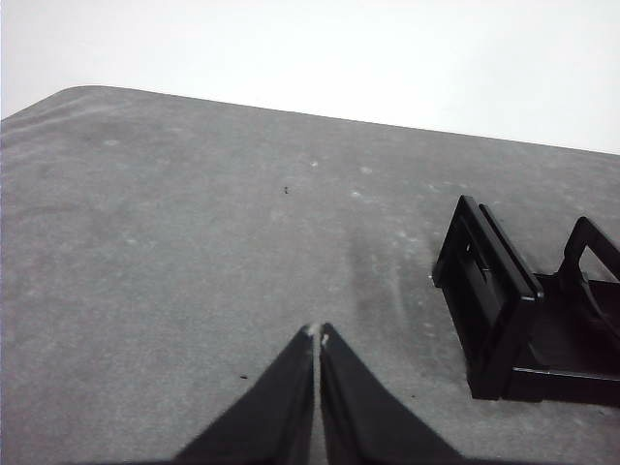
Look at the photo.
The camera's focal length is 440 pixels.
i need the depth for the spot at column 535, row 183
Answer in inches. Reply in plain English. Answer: The depth of the spot at column 535, row 183 is 22.6 in.
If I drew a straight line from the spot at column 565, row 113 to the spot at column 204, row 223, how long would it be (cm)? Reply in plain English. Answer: The real-world distance between the spot at column 565, row 113 and the spot at column 204, row 223 is approximately 59.3 cm.
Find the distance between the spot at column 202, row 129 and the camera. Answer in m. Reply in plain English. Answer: The z-distance from the camera to the spot at column 202, row 129 is 0.591 m.
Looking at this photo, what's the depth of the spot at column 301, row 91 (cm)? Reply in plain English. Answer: The camera sees the spot at column 301, row 91 at a depth of 68.2 cm.
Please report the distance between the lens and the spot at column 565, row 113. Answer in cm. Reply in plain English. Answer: Relative to the camera, the spot at column 565, row 113 sits at a depth of 68.6 cm.
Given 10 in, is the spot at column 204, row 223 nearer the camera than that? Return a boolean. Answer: False
